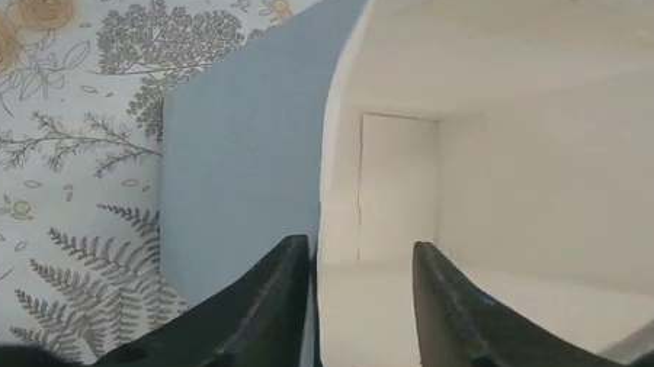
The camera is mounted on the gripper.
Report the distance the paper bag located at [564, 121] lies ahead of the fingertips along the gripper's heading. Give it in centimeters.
About 14 cm.

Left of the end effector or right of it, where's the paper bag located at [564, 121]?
Right, judging by the image.

